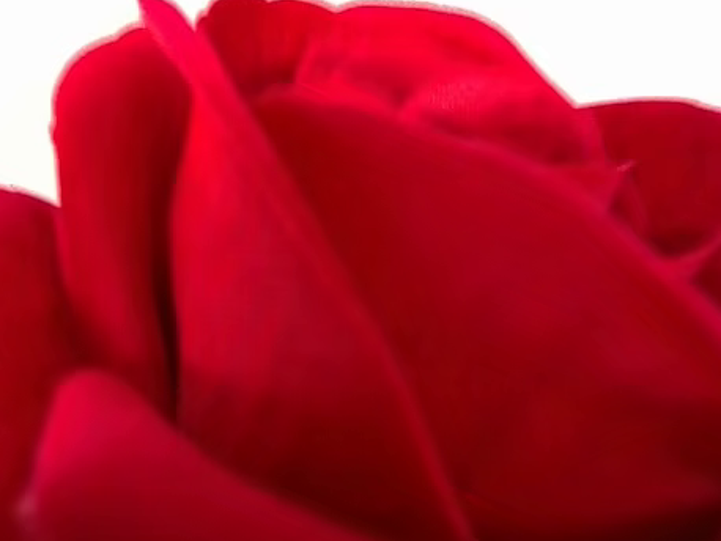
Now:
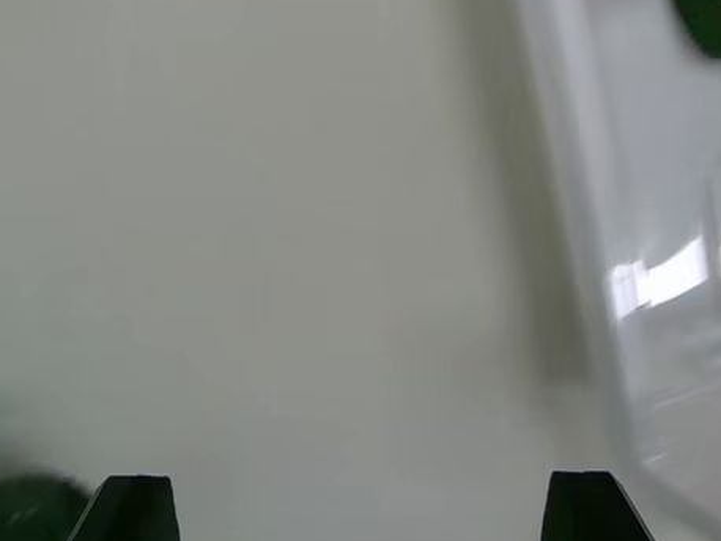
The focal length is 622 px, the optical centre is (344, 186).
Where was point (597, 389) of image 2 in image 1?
out of view
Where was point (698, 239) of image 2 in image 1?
out of view
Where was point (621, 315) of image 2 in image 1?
out of view
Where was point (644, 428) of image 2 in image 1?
out of view
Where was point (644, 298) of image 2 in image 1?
out of view
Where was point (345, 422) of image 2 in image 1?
out of view
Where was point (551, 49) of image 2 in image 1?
out of view
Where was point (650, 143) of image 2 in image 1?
out of view
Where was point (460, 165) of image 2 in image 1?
out of view
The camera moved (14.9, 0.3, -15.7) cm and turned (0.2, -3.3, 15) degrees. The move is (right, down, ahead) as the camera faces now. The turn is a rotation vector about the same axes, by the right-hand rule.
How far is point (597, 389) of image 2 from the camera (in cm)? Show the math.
In image 1: out of view, so can't triangulate
Depth by eye ≈ 30.1 cm
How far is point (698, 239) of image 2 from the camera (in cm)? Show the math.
In image 1: out of view, so can't triangulate
Depth by eye ≈ 28.0 cm
